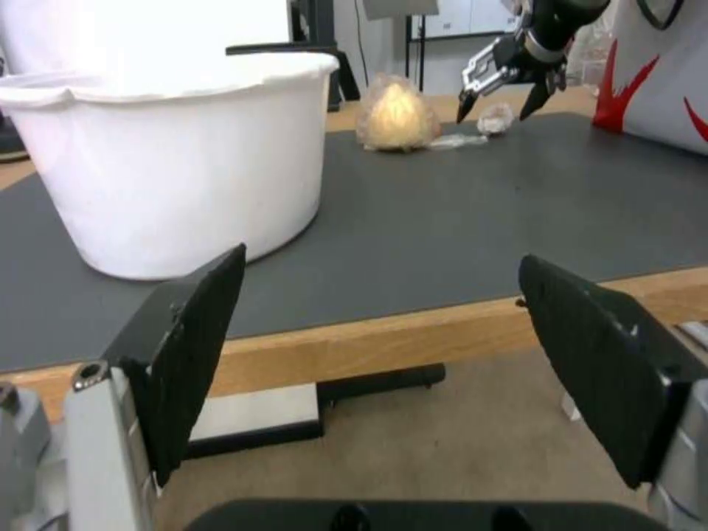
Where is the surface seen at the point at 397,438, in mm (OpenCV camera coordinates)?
(138, 397, 1111)

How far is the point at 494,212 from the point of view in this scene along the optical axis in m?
0.293

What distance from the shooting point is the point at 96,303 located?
209mm

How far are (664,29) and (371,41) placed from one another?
2.945 metres

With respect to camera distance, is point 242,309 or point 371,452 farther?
point 371,452

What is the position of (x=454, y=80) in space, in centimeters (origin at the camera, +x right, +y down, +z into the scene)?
(94.0, -130.6, 332.2)

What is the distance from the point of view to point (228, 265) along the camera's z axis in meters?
0.113

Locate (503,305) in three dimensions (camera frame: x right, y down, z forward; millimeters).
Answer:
(84, 16, 200)

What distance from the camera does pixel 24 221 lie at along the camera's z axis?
303 mm

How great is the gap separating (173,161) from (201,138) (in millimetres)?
18

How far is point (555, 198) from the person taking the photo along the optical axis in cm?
31.0

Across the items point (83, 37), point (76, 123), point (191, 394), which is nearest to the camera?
point (191, 394)

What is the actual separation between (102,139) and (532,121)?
561 millimetres

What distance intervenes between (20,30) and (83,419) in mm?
966

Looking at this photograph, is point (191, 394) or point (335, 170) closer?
point (191, 394)

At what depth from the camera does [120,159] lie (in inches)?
7.22

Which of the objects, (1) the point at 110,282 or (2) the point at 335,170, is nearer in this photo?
(1) the point at 110,282

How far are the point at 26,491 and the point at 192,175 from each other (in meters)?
0.145

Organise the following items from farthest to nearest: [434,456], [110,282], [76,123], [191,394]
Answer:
[434,456] → [110,282] → [76,123] → [191,394]

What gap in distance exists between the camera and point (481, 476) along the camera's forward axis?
102.6 centimetres

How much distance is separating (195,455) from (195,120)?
3.533 ft

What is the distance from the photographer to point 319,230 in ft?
0.909

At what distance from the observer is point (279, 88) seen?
20.3 cm
